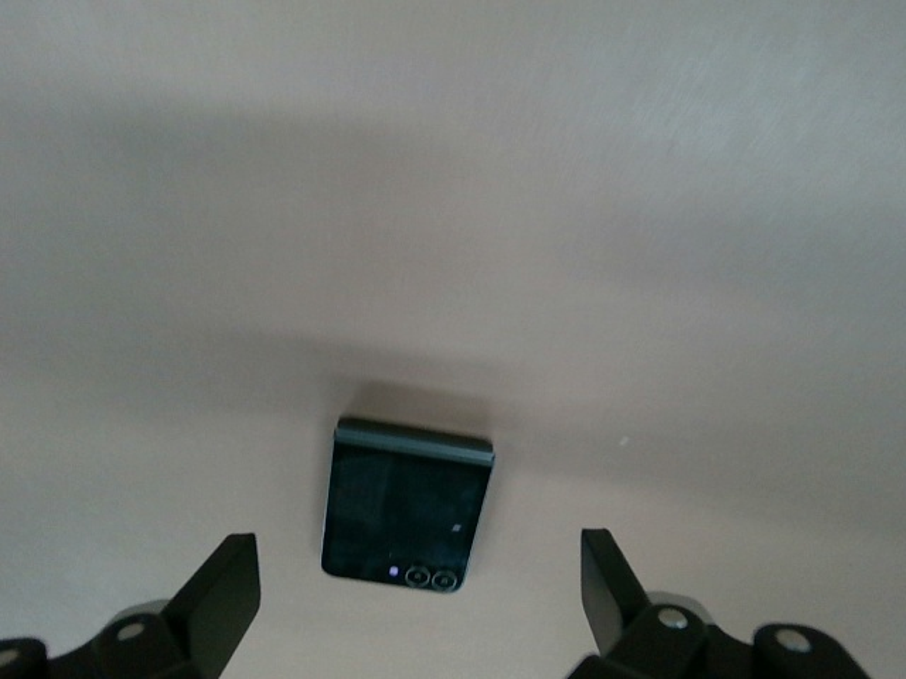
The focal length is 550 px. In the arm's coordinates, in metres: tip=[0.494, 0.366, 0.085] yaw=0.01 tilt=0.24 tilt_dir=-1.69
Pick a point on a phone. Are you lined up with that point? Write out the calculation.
Phone: pixel (408, 504)
Where the gripper would land: (435, 407)
Offset right in the picture ≈ -0.012 m
Offset up in the picture ≈ -0.040 m
Picture right, in the arm's axes = (cos(yaw), sin(yaw)) = (cos(0.01), sin(0.01)) = (1.000, 0.010)
Picture up, in the arm's axes = (-sin(yaw), cos(yaw)) = (-0.010, 1.000)
Move = offset right × picture right + offset up × picture up = -0.012 × (1.000, 0.010) + (-0.040) × (-0.010, 1.000) = (-0.012, -0.040) m
Goal = tip + move = (0.494, 0.366) + (-0.012, -0.040) = (0.482, 0.326) m
Distance to move = √((-0.012)² + (-0.040)²) = 0.042 m
Lined up (within 0.02 m)? 0.042 ≥ 0.02, so no
